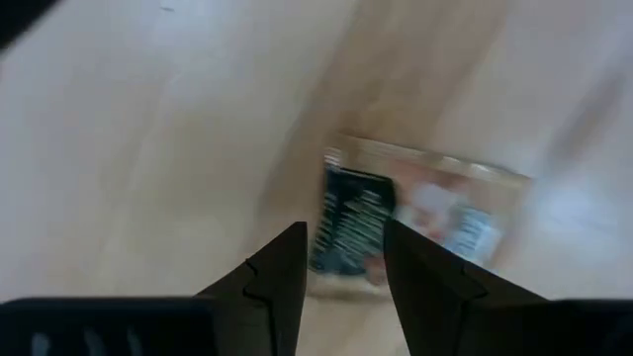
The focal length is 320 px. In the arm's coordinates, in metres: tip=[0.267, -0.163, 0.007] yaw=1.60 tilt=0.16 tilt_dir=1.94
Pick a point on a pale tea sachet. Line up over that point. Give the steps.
Pale tea sachet: pixel (411, 217)
Spot straight below the gripper: (340, 221)
Error right in the image: about 0.029 m
Error up in the image: about -0.001 m
Image right, in the arm's axes = (cos(yaw), sin(yaw)) = (cos(1.60), sin(1.60)) = (-0.029, 1.000)
Image up, in the arm's axes = (-sin(yaw), cos(yaw)) = (-1.000, -0.029)
Move = error right * image right + error up * image up = 0.029 * (-0.029, 1.000) + (-0.001) * (-1.000, -0.029) = (0.000, 0.029) m
Target = tip + move = (0.267, -0.163) + (0.000, 0.029) = (0.267, -0.134) m
Length of the move = sqrt(0.000^2 + 0.029^2) = 0.029 m
Already lined up (within 0.02 m)? 0.029 >= 0.02, so no
